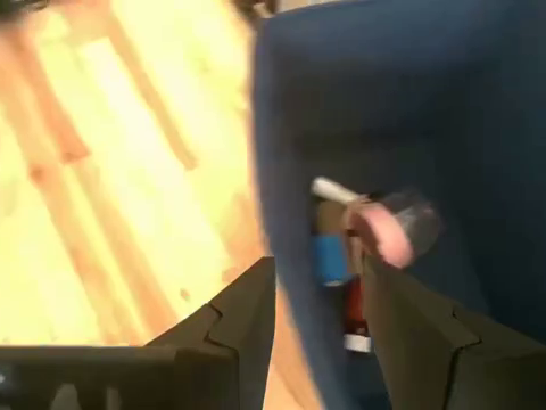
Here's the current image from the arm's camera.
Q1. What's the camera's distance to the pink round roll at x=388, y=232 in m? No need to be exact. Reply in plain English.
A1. The pink round roll at x=388, y=232 sits about 0.42 m away.

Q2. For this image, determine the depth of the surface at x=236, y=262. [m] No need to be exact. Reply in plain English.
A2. Estimated at 0.49 m.

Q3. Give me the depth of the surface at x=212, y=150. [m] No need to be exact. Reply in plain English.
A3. Maybe 0.55 m.

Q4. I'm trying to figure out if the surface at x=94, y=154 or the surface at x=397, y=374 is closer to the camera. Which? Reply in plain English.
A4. I'd say the surface at x=397, y=374.

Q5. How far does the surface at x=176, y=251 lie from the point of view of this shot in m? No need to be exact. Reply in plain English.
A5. Estimated at 0.48 m.

